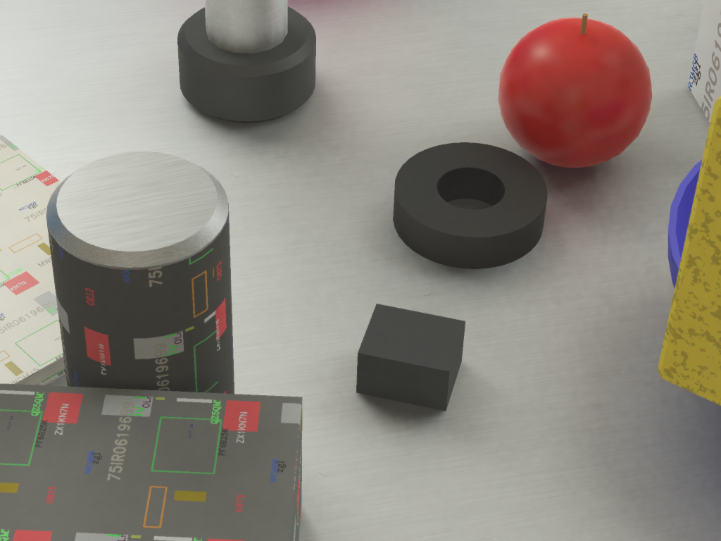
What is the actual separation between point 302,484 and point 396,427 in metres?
0.05

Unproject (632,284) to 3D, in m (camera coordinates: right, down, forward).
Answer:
(0.124, 0.007, 0.761)

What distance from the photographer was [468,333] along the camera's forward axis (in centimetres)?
73.4

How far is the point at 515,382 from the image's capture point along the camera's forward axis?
711mm

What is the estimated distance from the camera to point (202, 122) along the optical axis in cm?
84.6

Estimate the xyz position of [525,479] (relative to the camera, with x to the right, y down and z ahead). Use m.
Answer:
(0.066, 0.084, 0.670)

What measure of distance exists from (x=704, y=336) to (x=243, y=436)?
6.82 inches

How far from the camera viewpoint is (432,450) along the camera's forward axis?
68.1cm

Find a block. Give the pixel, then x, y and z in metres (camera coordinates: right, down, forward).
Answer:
[410, 357], at (0.021, 0.036, 0.688)

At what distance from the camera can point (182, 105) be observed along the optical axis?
0.86m

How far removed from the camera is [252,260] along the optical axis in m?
0.77

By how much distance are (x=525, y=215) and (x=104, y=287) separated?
24.5 cm

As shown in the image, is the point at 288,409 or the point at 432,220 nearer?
the point at 288,409

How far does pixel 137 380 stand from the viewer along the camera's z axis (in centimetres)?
61.8

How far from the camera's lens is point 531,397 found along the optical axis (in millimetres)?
705

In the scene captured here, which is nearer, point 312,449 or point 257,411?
point 257,411

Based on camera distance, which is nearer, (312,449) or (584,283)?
(312,449)

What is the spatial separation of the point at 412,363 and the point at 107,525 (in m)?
0.17
